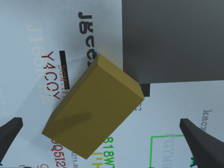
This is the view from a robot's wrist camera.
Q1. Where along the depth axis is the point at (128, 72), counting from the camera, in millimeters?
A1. 184 millimeters, roughly.

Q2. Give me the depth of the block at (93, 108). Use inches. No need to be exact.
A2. It's roughly 6 inches from the lens.

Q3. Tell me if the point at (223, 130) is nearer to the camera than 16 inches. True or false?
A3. true

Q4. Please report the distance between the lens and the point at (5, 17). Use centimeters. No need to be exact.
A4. About 16 centimeters.

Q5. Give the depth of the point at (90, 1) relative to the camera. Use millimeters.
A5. The camera is 160 millimeters from the point at (90, 1).

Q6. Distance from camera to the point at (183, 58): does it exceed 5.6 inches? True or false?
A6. true

